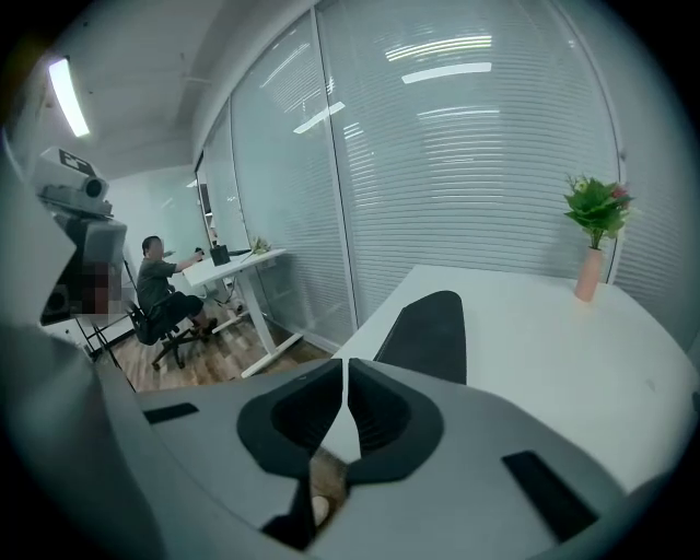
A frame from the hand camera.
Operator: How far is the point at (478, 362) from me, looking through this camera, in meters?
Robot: Close to 0.187 m.
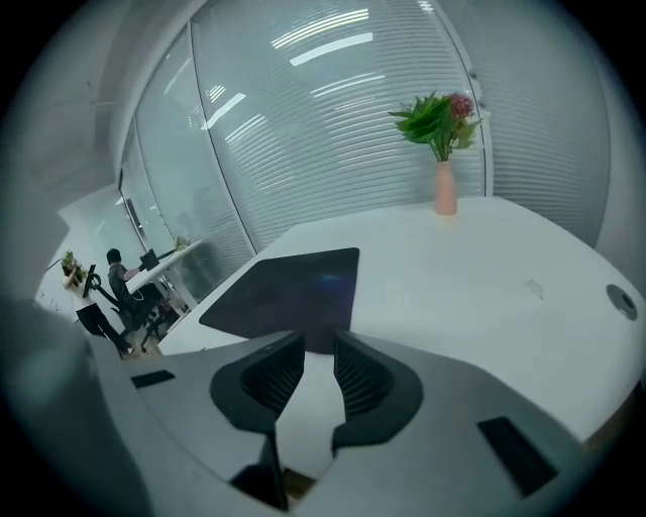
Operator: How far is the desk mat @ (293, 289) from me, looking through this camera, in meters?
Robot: Close to 0.247 m.
